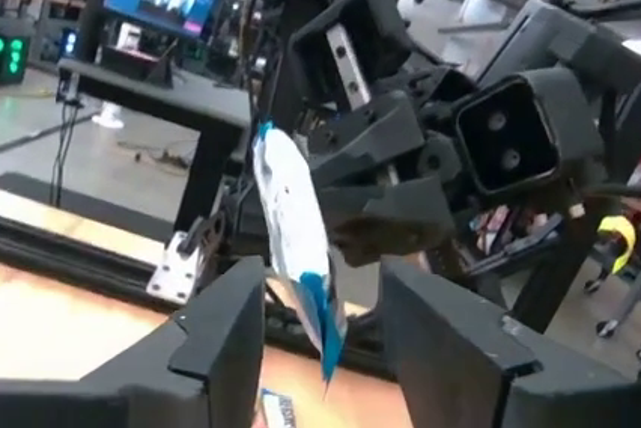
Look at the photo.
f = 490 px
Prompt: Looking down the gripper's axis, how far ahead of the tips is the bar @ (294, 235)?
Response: 1.1 cm.

